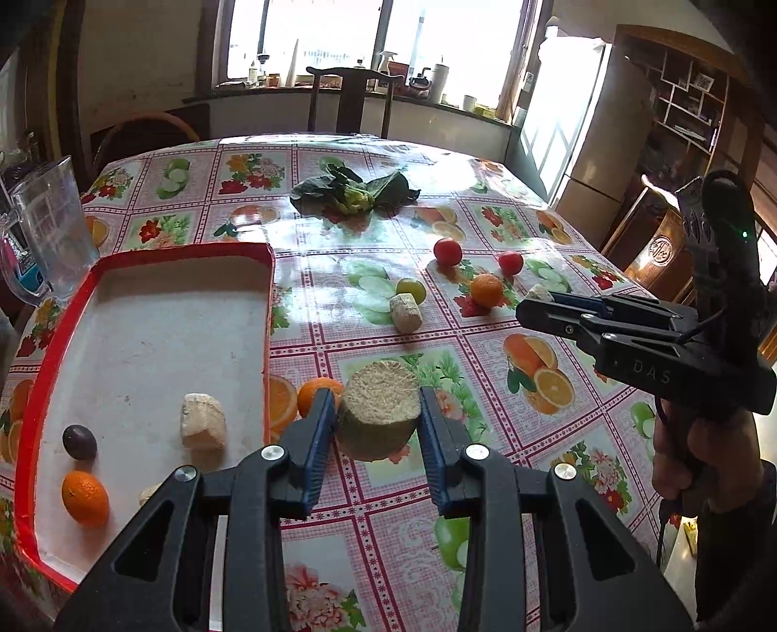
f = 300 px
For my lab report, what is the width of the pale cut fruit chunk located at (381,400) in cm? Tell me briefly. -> It's about 2.8 centimetres across.
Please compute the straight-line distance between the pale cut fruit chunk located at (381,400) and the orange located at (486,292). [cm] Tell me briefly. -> Straight line: 20.9 centimetres.
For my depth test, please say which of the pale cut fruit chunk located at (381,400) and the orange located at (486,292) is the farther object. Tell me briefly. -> The orange, I'd say.
